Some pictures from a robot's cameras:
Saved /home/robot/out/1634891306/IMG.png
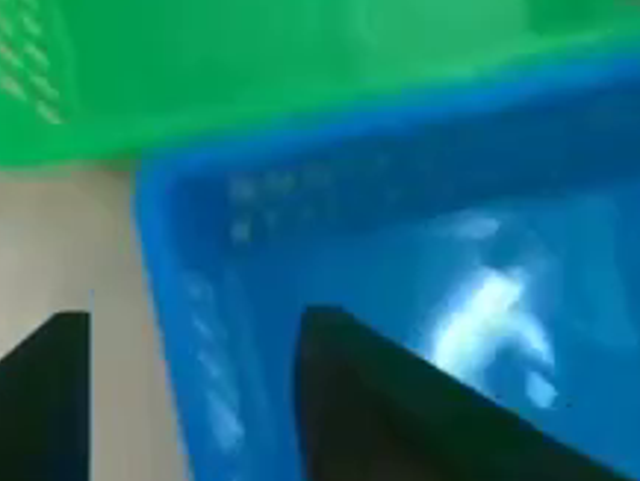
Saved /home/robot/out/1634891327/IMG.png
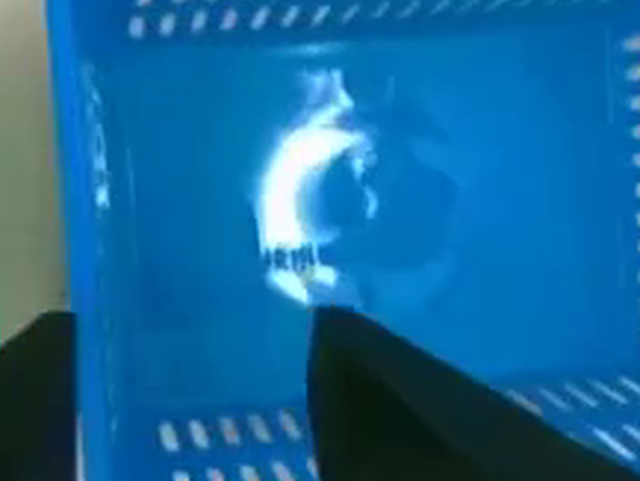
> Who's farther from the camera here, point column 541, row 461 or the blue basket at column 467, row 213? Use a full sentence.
Of point column 541, row 461 and the blue basket at column 467, row 213, the one farther from the camera is the blue basket at column 467, row 213.
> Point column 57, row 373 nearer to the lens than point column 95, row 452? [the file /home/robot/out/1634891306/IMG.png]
yes
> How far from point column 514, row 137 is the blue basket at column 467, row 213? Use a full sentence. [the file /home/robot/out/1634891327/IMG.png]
A string stretched from the blue basket at column 467, row 213 to point column 514, row 137 would measure 2.4 centimeters.
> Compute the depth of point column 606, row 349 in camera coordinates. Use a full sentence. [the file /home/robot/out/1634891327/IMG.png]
The estimated depth of point column 606, row 349 from the camera is 27.1 centimeters.
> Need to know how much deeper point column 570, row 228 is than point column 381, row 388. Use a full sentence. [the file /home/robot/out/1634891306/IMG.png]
The extra depth of point column 570, row 228 over point column 381, row 388 is 15.0 centimeters.
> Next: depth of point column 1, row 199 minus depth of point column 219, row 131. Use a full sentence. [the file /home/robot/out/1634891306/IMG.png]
From the viewpoint, point column 1, row 199 is farther than point column 219, row 131 by approximately 4.7 centimeters.
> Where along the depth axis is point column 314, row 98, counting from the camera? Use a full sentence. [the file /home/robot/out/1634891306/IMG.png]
Point column 314, row 98 has a depth from the camera of 18.0 centimeters.
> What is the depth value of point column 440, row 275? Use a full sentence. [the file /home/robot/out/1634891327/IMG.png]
The estimated depth of point column 440, row 275 from the camera is 25.8 centimeters.
